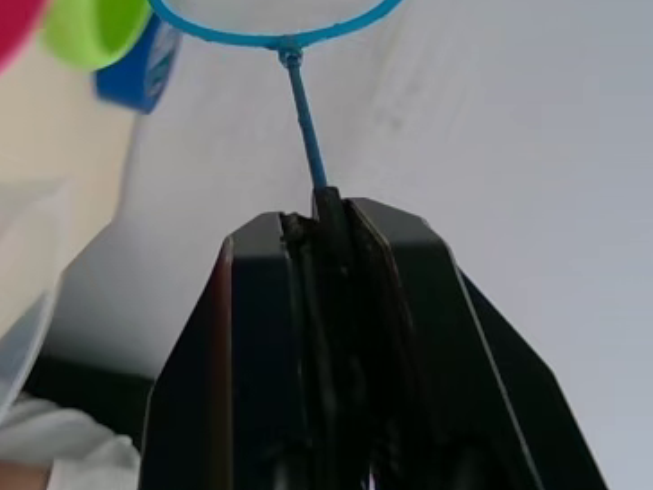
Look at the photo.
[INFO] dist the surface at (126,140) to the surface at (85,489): 35 cm.
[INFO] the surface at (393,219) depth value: 8 cm.
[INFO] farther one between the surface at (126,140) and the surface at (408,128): The surface at (408,128).
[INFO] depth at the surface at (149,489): 6 cm.
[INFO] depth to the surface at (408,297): 7 cm.
